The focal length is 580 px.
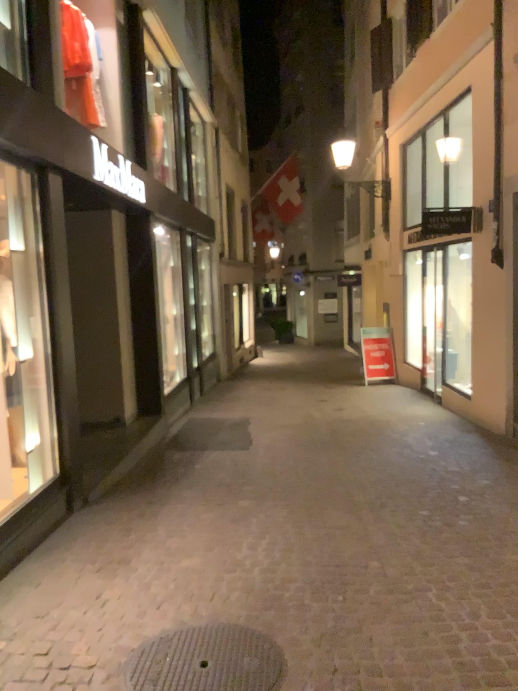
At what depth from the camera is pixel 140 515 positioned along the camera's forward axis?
4375mm

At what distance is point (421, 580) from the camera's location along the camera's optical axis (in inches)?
130

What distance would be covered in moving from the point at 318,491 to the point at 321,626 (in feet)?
6.71

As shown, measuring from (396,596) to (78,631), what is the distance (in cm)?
165

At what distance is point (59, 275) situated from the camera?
4398 millimetres

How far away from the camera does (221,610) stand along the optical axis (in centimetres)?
302

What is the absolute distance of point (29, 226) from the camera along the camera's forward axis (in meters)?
4.10

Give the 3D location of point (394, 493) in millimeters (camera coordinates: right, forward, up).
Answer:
(1115, 4754, -1278)

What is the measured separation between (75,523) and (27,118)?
9.17 ft

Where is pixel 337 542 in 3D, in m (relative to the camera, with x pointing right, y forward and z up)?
(0.53, 3.85, -1.36)

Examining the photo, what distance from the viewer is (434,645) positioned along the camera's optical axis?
8.83 ft

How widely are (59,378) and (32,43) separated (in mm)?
2434

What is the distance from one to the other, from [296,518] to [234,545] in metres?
0.65

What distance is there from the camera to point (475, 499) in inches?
178

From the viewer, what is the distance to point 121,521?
426 centimetres

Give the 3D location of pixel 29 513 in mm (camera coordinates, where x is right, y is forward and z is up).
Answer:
(-1503, 3820, -1152)

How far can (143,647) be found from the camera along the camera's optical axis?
2703 millimetres
